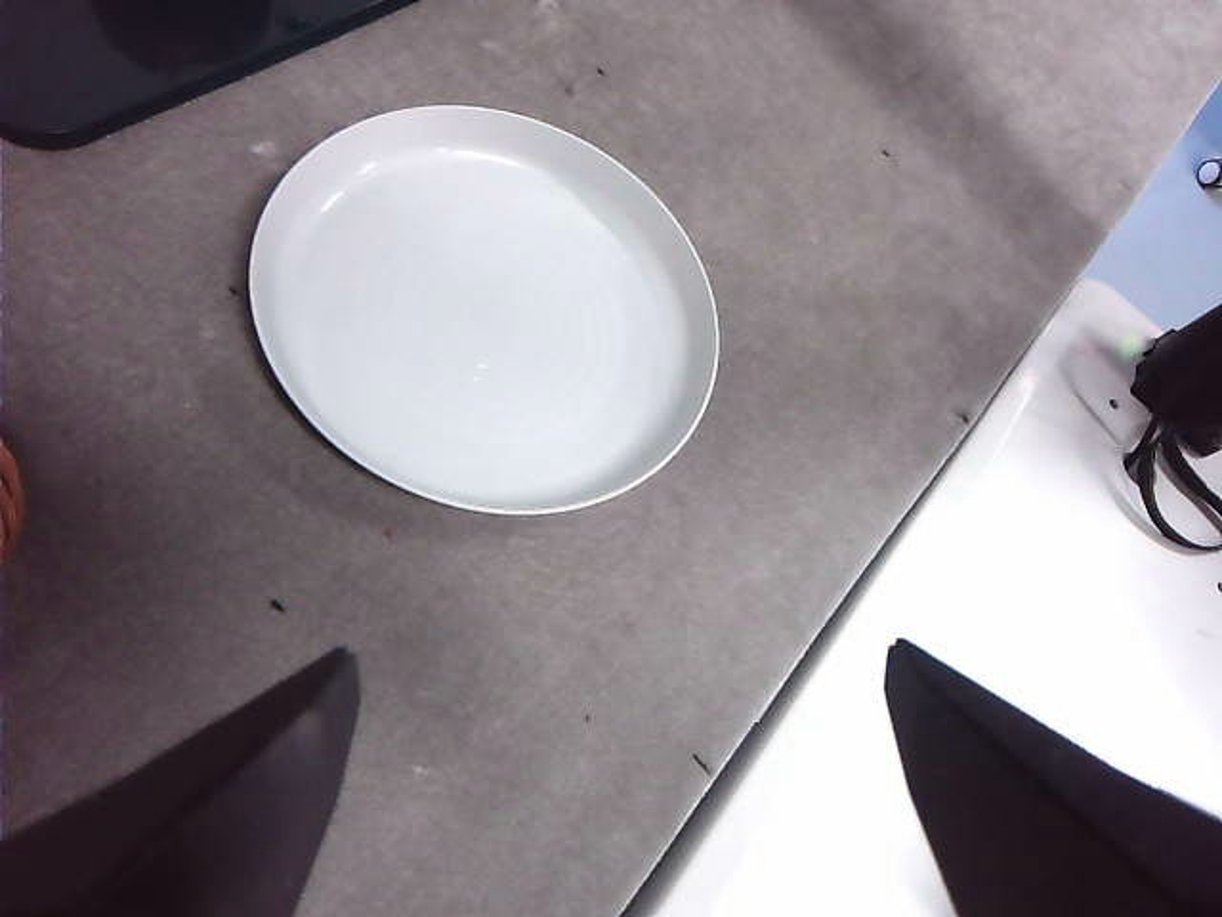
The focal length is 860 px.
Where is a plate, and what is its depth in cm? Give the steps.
Location: (482, 304)
Opposite edges: (270, 203), (699, 417)
Apparent size = sqrt((699 - 270)^2 + (417 - 203)^2) = 479 px
Physical size: about 18.7 cm
Distance from the camera = focal length * physical size / apparent size = 860 * 18.7 / 479 = 33.6 cm
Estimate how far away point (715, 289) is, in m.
0.408
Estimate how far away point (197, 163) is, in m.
0.343
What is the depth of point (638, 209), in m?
0.393
